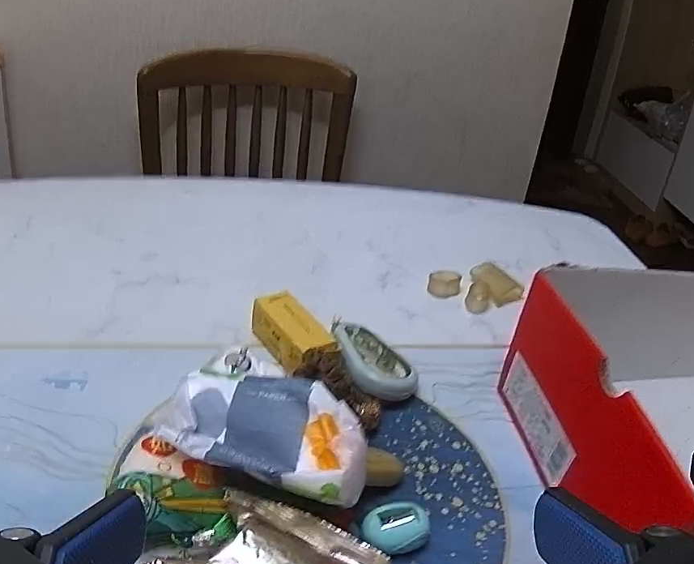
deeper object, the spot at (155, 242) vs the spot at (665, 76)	the spot at (665, 76)
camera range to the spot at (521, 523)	355 millimetres
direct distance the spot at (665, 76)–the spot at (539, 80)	1901 millimetres
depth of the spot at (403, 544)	318 millimetres
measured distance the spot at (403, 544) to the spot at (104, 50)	1225 millimetres
